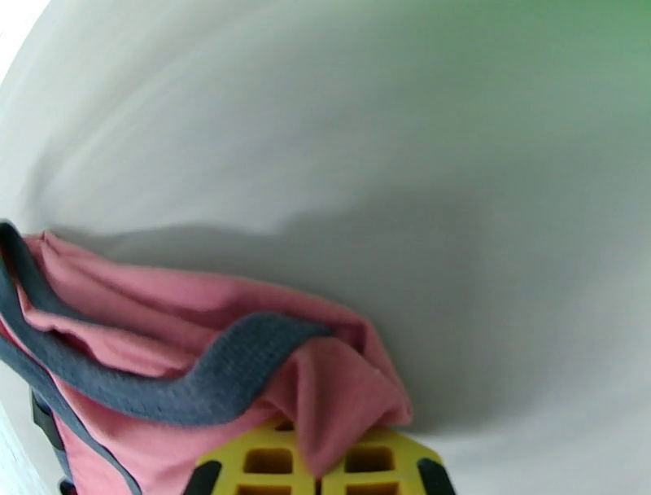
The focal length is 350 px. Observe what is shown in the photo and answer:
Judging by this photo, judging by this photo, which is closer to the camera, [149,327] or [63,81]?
[149,327]

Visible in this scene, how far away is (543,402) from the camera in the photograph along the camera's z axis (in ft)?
0.241

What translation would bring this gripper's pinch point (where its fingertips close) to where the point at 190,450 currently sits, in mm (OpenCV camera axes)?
(-48, 20, 7)

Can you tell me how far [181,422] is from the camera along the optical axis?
0.293 ft

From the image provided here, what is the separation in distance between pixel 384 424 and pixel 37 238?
171 millimetres

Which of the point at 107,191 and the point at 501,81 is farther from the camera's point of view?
the point at 107,191

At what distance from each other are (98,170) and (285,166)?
0.089m

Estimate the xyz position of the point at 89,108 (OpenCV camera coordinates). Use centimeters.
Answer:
(-10.6, -6.5, 11.6)

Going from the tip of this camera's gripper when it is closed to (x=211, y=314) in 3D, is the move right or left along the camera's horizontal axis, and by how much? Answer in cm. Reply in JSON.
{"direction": "left", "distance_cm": 3.5}

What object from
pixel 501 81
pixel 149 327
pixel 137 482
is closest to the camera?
pixel 501 81

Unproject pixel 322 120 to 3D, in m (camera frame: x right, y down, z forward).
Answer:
(0.000, -0.033, 0.083)

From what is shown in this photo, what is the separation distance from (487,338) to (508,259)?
2.1 centimetres

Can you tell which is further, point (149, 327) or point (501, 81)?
point (149, 327)

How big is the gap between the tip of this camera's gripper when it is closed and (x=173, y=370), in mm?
50

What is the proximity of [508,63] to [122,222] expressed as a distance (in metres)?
0.136

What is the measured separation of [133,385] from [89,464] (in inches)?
5.17

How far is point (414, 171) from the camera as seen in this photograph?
3.08 inches

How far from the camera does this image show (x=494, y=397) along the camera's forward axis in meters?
0.078

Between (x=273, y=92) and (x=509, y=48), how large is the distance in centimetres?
6.6

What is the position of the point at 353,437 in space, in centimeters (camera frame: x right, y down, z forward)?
(0.7, 4.2, 7.0)

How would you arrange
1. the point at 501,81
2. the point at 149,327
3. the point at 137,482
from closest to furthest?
the point at 501,81
the point at 149,327
the point at 137,482

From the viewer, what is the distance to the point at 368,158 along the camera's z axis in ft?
0.267

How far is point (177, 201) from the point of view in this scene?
0.102 metres

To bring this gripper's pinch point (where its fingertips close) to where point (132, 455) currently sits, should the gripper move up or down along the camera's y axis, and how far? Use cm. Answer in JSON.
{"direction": "down", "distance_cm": 3.7}

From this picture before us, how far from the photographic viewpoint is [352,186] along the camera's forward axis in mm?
83

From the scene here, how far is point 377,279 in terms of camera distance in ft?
0.278

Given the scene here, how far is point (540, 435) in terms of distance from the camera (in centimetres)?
7.4
